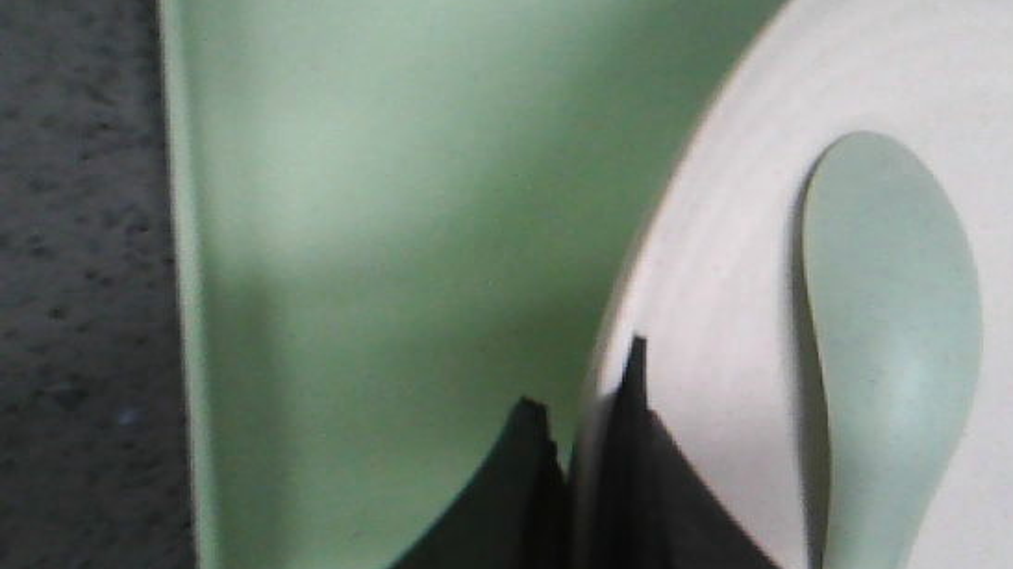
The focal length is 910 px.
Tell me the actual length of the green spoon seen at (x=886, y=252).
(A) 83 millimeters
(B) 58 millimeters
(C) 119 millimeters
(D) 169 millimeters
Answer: A
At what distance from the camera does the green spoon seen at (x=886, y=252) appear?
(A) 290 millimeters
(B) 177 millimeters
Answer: B
